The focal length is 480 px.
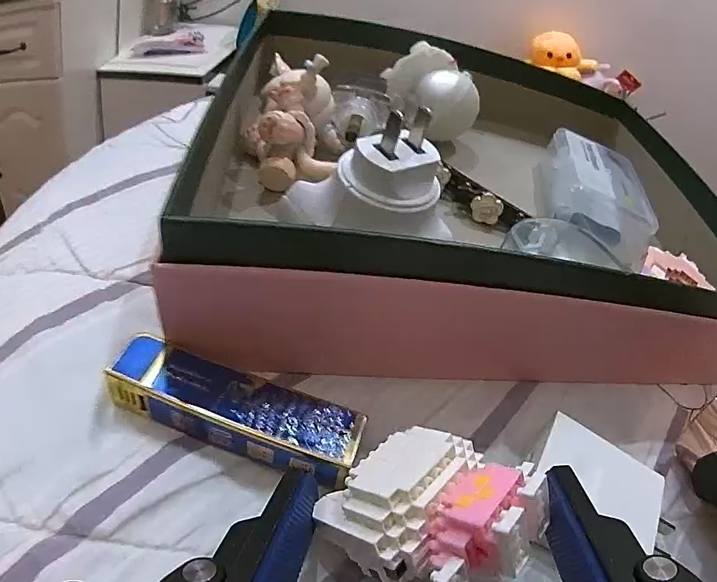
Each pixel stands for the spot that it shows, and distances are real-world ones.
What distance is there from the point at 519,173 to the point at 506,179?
0.059 ft

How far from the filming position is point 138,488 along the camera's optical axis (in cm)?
11.6

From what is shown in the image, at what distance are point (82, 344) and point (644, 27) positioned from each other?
1.527 metres

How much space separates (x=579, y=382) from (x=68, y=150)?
1179 mm

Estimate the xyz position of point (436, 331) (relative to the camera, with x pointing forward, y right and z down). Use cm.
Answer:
(14.7, 2.4, 1.2)

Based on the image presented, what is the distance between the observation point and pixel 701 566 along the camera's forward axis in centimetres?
12.3

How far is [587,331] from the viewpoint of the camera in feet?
0.501

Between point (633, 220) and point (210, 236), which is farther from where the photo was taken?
point (633, 220)

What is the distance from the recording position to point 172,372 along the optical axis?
0.435ft

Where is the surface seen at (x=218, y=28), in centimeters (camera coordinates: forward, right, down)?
(117.0, -41.5, -74.9)

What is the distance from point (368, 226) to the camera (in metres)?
0.159

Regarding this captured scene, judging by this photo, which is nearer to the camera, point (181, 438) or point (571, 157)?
point (181, 438)

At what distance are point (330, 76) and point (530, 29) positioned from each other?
45.66 inches

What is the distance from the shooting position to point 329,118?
0.789 ft

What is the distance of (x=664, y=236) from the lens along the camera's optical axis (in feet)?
0.884

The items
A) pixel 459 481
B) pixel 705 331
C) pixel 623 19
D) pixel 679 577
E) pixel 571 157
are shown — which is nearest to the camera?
pixel 679 577

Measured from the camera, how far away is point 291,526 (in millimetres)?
89

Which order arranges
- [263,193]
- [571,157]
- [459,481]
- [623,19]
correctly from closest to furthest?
[459,481] → [263,193] → [571,157] → [623,19]

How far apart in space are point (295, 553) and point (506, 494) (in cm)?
4.8

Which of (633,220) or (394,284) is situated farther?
(633,220)

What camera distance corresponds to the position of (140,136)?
24.3 cm

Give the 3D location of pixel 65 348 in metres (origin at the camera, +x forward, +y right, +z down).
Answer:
(0.141, -0.102, 0.016)

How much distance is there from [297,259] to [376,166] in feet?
0.155
